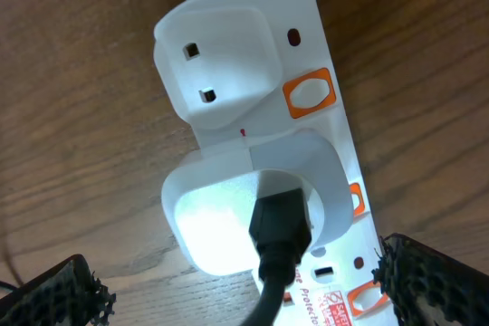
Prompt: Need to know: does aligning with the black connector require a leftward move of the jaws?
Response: no

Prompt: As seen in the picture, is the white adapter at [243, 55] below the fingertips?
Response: no

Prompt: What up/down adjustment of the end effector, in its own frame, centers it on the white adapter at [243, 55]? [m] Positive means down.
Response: -0.061

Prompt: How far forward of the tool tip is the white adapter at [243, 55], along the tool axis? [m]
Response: 0.052

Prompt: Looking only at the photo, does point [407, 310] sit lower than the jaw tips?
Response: yes

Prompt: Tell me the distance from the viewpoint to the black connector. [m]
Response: 0.077

